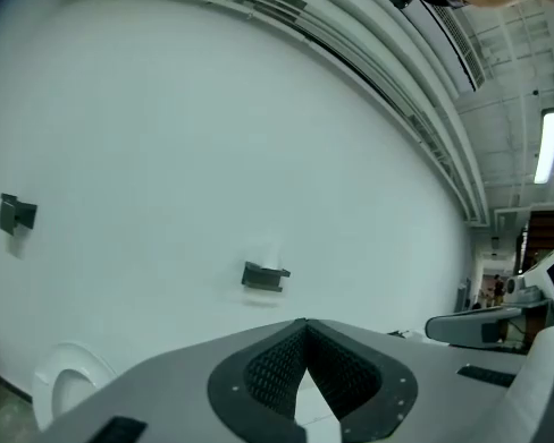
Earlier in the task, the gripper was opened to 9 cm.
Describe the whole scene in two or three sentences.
A large white wall fills most of the view, with two small dark fixtures mounted on it and long pale pipes or ducts running near the ceiling. Grey and black equipment sits along the bottom, and more white and grey equipment is at the right. Beyond that, the room opens into a background area under a bright ceiling light.
Looking at this photo, what's the depth of point [387, 306] in cm?
Approx. 107.2 centimetres
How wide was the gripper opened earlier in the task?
9 cm
From the camera's viewpoint, is point [378, 186] closer in than point [209, 141]? Write 1 for yes and 0 for no.
0
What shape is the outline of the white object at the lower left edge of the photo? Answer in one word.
Round
Which one is more distant from the lens: point [377, 100] or the point at [266, 278]?
Point [377, 100]
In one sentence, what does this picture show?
It shows a wide-angle, tilted indoor view of a big, mostly bare white wall, with part of a grey and black device in the foreground.
